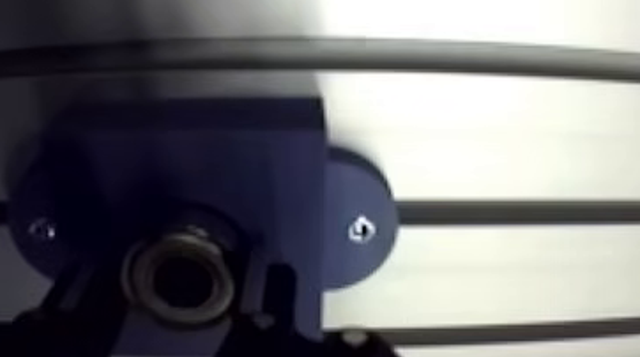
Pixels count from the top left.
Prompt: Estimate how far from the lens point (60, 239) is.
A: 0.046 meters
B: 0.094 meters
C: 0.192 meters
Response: C

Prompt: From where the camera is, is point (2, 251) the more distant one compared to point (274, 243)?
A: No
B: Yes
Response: B

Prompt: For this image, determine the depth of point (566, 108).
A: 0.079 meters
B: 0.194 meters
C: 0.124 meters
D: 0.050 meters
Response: B

